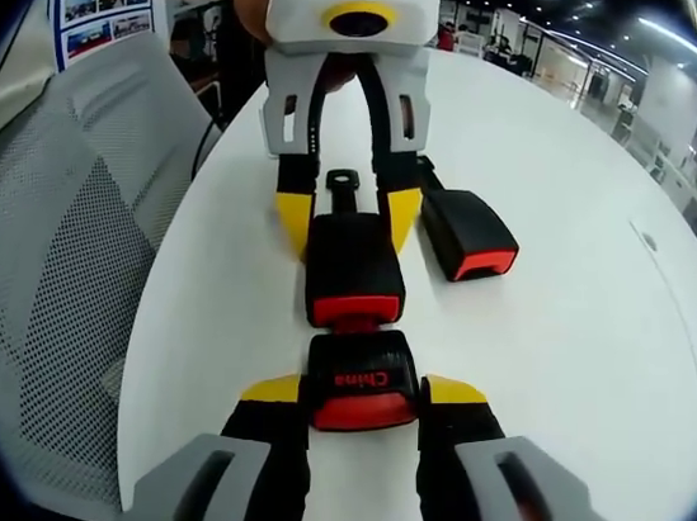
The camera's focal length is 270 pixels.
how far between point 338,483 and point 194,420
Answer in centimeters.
Around 8.0 cm
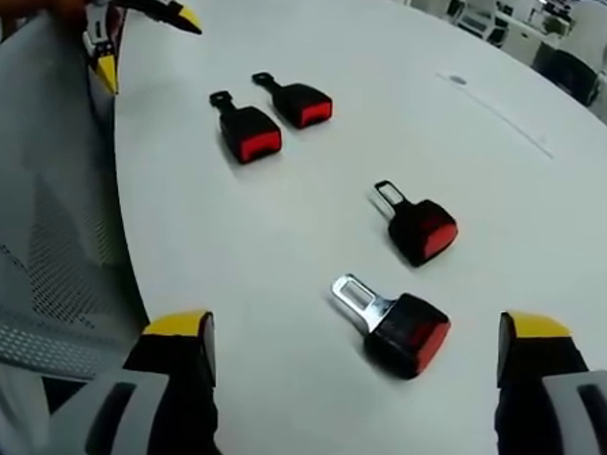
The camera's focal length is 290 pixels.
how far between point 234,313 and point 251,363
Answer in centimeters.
Around 4.1 cm
